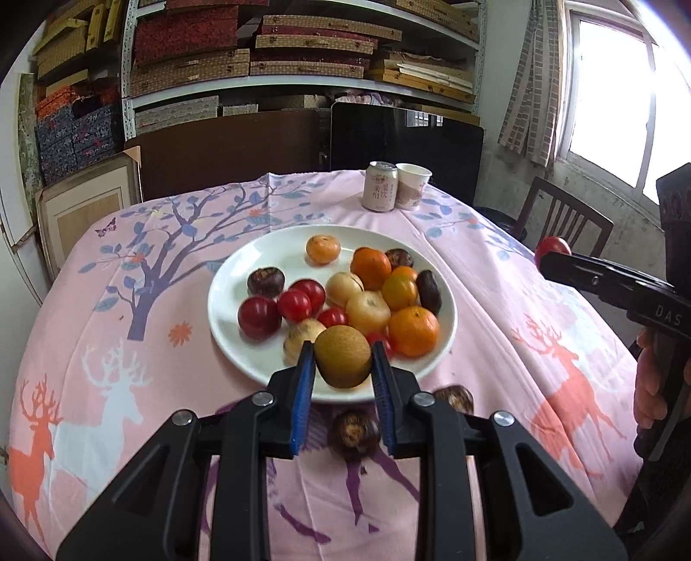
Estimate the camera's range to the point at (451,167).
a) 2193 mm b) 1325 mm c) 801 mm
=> b)
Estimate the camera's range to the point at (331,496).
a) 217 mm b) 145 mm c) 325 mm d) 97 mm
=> b)
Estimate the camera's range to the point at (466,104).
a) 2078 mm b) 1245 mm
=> b)
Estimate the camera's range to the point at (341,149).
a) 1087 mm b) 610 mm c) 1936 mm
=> a)
